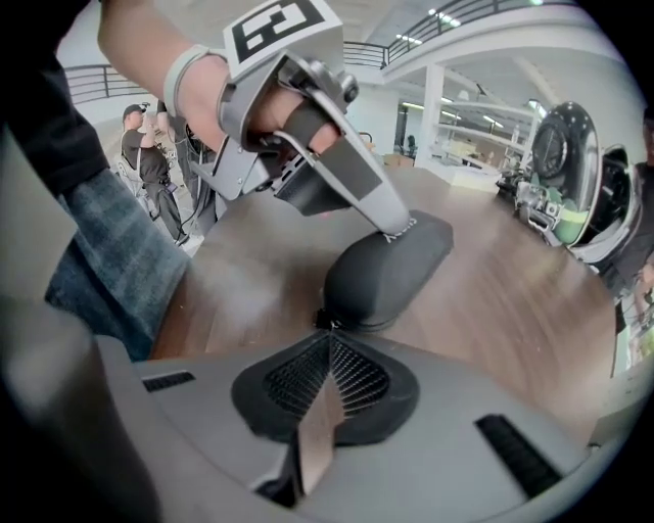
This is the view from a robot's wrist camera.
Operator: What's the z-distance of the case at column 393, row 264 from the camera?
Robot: 10.6cm
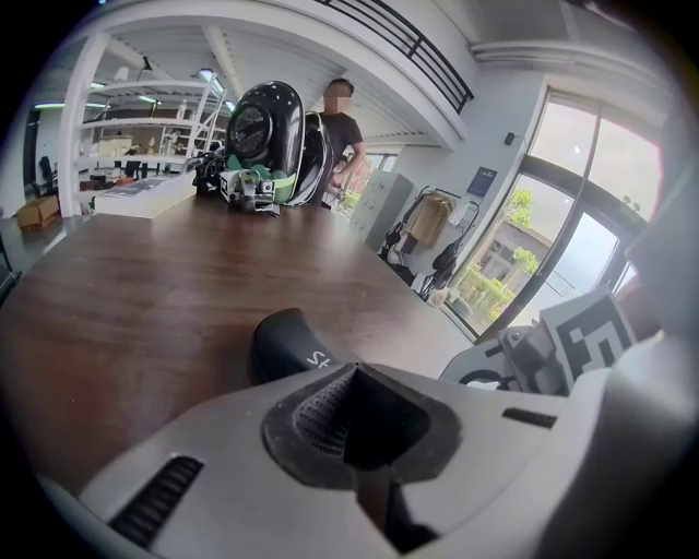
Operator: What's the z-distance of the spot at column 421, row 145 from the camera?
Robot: 260.8cm
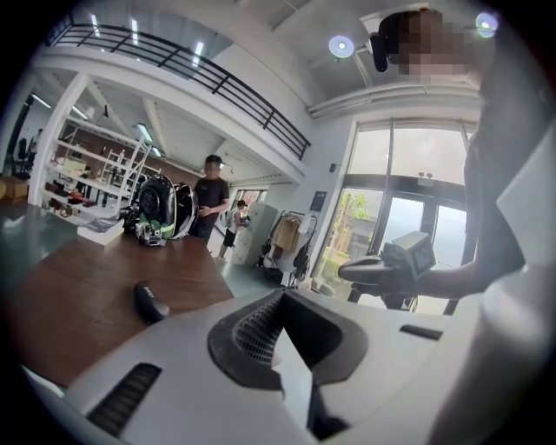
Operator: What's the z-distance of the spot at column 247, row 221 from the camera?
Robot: 370.1cm
